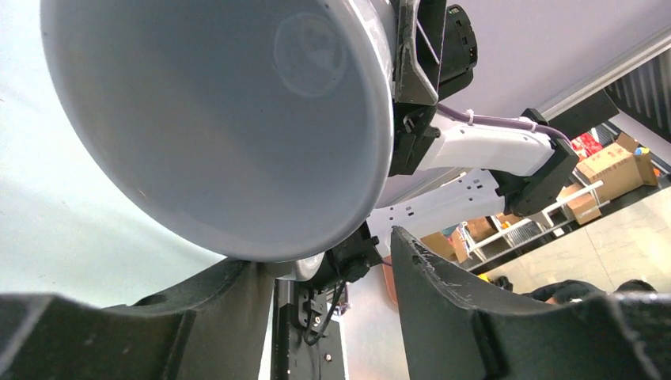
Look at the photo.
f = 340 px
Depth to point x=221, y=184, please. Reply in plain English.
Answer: It's roughly 0.115 m from the lens.
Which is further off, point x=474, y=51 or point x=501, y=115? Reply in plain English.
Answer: Point x=501, y=115 is farther.
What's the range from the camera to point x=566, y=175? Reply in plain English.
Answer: Around 0.427 m.
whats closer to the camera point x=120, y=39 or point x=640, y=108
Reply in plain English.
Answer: point x=120, y=39
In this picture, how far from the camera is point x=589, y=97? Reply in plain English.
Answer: It's roughly 0.778 m from the lens.
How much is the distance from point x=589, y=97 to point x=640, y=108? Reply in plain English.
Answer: About 3.265 m, straight-line.
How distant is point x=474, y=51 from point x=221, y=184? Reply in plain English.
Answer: It's about 0.250 m.
